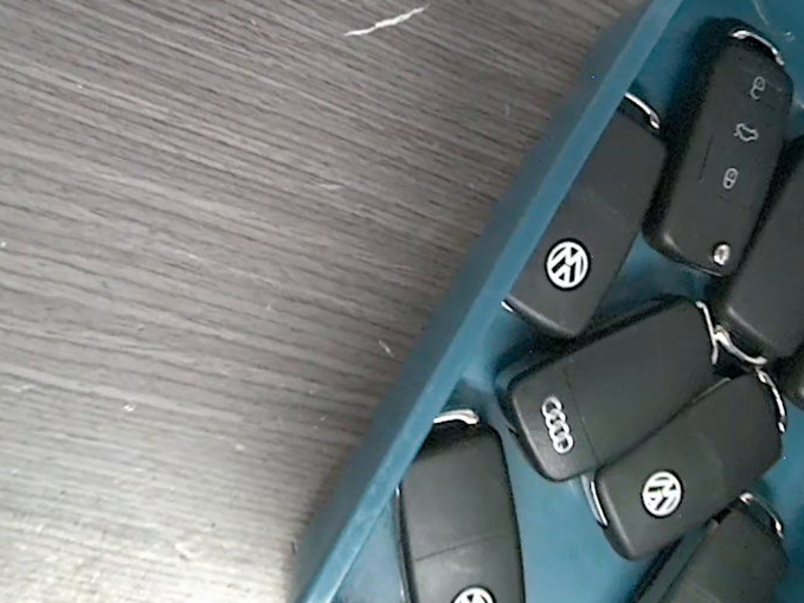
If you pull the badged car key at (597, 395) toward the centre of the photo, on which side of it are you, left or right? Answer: Left.
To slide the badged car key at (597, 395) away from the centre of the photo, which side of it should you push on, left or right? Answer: Left.
